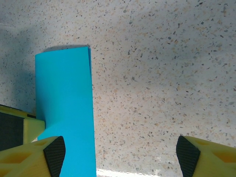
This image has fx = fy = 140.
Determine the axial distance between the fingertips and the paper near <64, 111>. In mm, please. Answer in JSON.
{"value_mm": 104}
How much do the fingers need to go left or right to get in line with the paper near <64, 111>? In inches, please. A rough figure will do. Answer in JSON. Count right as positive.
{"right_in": -3}
